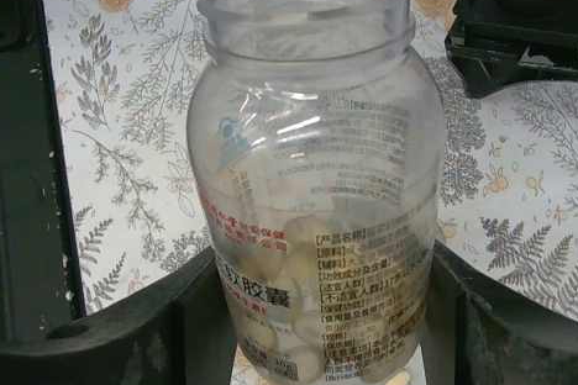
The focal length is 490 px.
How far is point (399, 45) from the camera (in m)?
0.080
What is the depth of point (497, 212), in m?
0.373
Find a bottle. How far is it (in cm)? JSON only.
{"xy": [316, 122], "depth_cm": 7.6}
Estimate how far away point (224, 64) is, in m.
0.076
